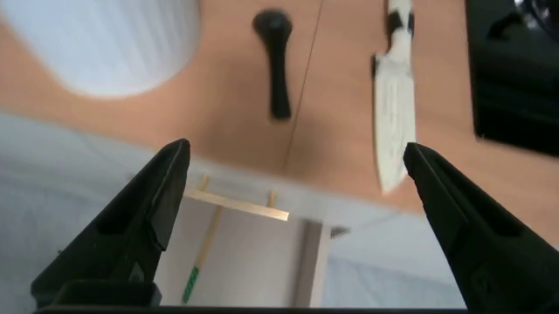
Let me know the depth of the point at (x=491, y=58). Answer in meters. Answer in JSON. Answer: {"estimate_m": 0.39}
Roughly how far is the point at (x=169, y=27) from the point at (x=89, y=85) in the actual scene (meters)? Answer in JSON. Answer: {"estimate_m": 0.09}
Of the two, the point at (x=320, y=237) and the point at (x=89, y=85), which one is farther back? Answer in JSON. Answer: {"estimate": "point at (x=320, y=237)"}
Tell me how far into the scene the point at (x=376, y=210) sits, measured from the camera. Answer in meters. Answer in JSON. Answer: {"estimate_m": 0.30}
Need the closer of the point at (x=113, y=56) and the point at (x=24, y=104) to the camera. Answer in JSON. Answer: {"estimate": "point at (x=113, y=56)"}
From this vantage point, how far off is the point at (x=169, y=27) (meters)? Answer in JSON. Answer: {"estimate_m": 0.25}
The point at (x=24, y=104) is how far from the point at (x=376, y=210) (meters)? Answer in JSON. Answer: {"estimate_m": 0.36}
